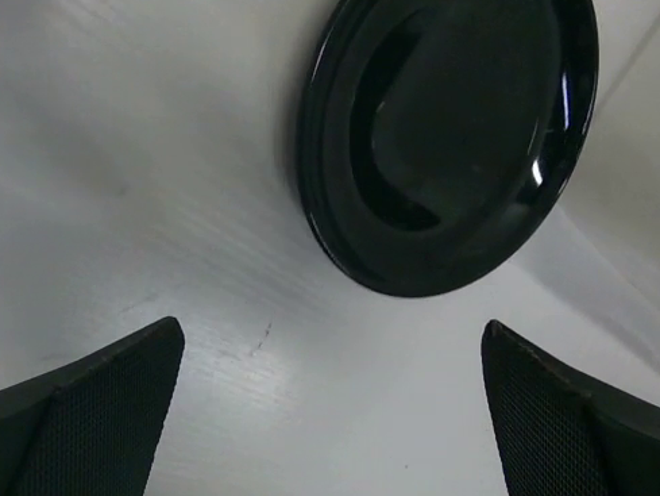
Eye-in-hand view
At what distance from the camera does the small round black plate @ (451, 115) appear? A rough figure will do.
21 centimeters

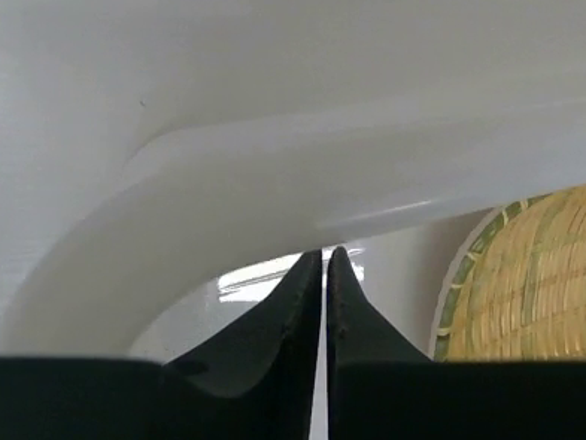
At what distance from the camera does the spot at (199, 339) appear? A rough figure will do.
24 centimeters

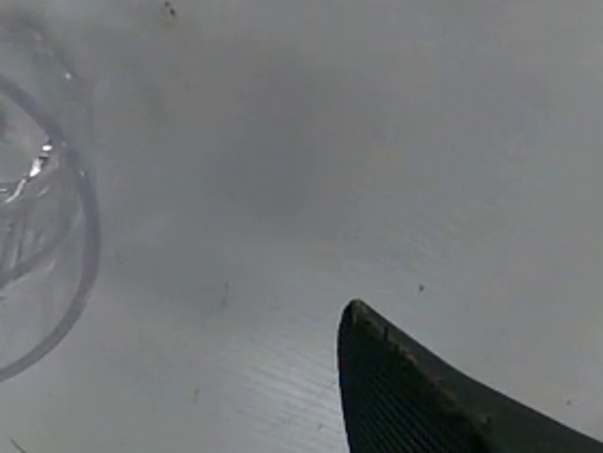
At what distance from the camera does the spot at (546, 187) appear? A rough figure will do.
29 centimeters

